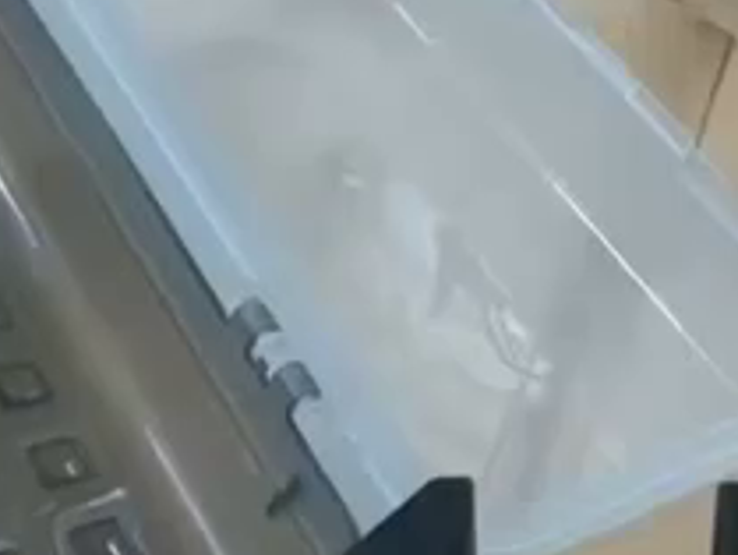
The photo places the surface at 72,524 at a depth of 0.17 meters.
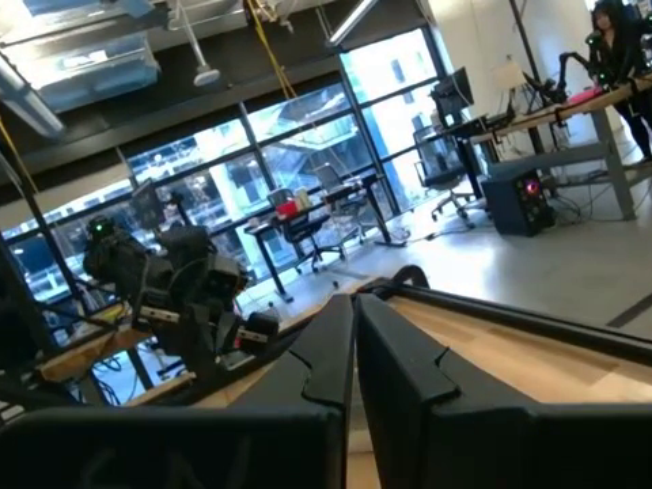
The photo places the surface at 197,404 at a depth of 0.70 meters.
